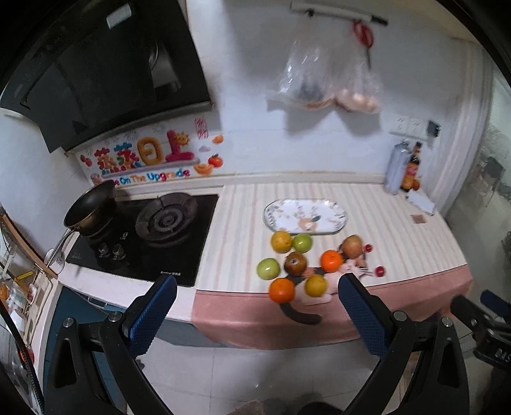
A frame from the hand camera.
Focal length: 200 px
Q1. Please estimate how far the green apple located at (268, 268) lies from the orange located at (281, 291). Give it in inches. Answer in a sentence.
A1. I'd say 2.8 in.

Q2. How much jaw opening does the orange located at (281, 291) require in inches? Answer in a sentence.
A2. I'd estimate 2.4 in.

